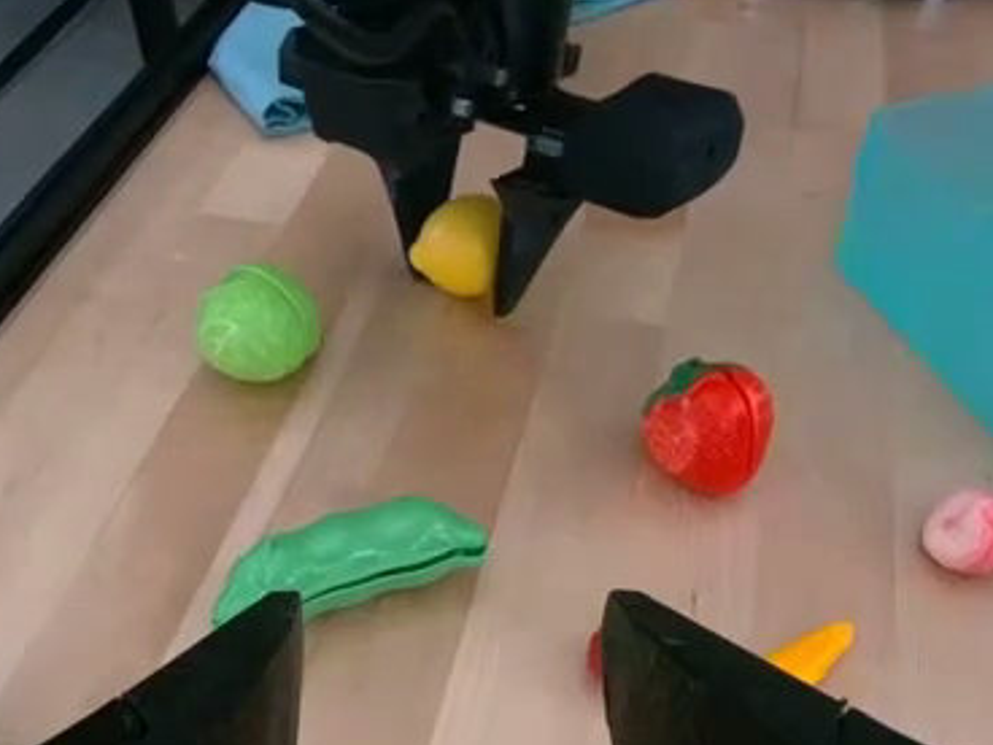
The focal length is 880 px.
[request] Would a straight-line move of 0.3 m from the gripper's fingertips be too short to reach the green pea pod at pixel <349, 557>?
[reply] No
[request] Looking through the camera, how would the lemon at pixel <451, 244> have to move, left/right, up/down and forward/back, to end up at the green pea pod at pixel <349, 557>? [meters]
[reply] Left: 0.041 m, down: 0.125 m, back: 0.080 m
